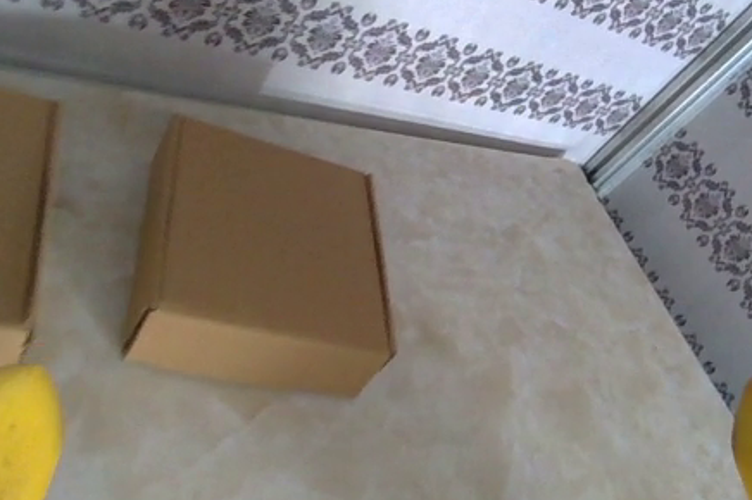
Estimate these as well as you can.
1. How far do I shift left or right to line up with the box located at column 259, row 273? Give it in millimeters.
80 millimeters left
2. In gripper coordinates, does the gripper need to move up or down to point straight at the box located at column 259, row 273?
down
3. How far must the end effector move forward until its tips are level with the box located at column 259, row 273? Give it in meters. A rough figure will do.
0.26 meters
